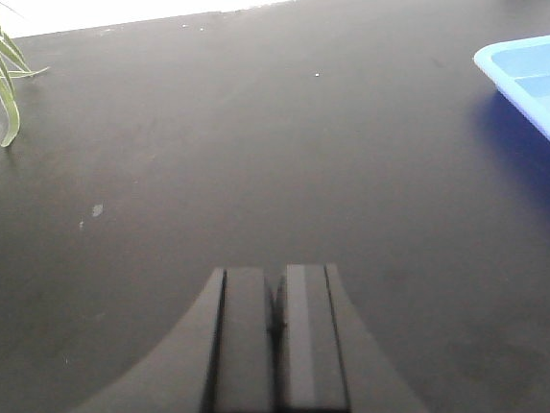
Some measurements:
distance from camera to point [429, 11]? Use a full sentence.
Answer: From where the picture was taken, point [429, 11] is about 61.5 centimetres away.
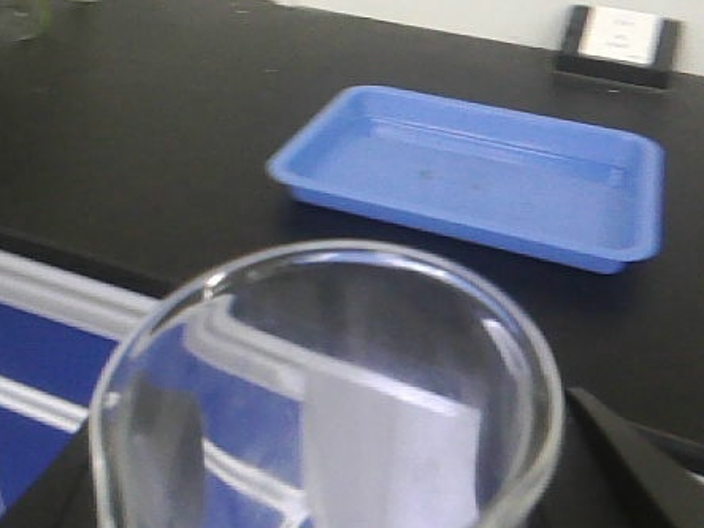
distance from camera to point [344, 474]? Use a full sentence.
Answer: From where the picture was taken, point [344, 474] is about 12.0 centimetres away.
